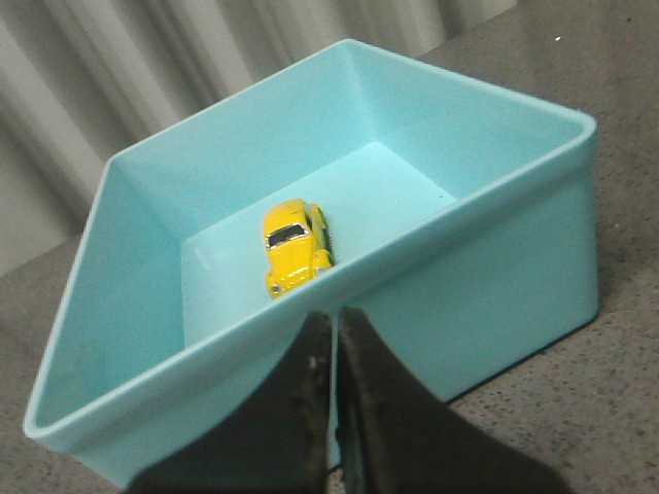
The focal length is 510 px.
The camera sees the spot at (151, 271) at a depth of 0.360 m.
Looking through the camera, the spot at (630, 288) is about 0.249 m away.
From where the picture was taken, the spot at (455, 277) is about 0.196 m away.
